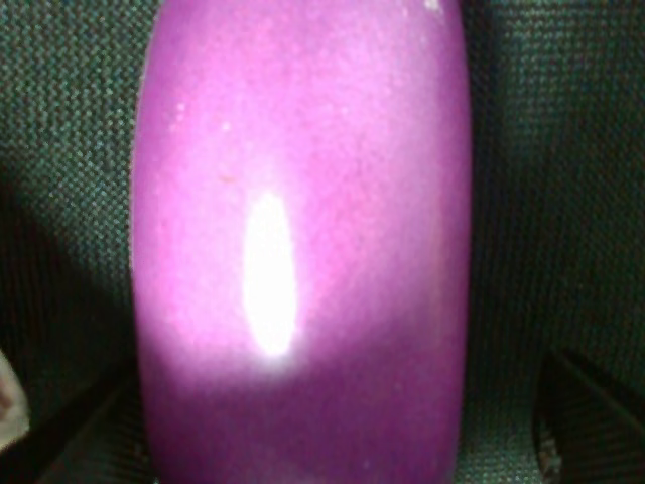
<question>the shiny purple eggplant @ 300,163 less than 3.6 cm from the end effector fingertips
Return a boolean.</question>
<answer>false</answer>
